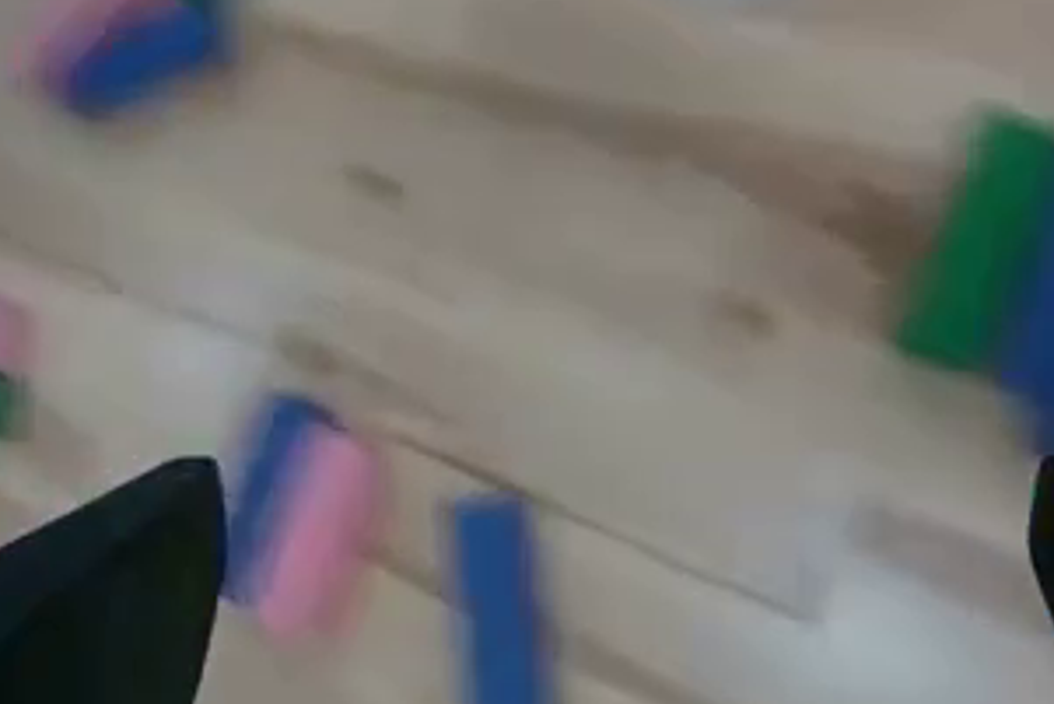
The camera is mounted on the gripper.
Width-wise, the green block at (968,278) comes in at 2.7 cm.
The span of the pink bar at (323,527) from edge to edge is 3.3 cm.
The overall length of the pink bar at (323,527) works out to 7.3 cm.
The green block at (968,278) sits 32.4 cm from the camera.
